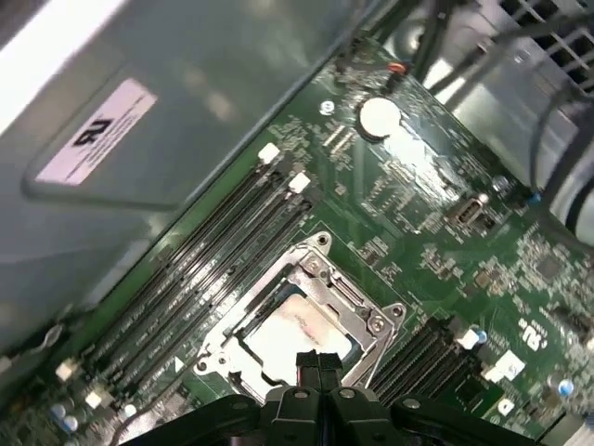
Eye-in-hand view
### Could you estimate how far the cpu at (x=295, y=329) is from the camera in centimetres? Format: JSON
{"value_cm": 19}

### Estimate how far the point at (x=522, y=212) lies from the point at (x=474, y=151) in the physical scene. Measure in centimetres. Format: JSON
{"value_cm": 4}

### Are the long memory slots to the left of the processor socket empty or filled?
Empty

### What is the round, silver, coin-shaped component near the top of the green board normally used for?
Supplying backup battery power

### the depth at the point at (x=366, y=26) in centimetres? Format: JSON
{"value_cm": 20}

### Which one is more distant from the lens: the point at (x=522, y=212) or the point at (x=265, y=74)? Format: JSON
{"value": "point at (x=522, y=212)"}

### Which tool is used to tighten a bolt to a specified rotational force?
A torque wrench

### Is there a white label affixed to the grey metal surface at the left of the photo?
Yes, a white label is affixed to the grey metal surface.

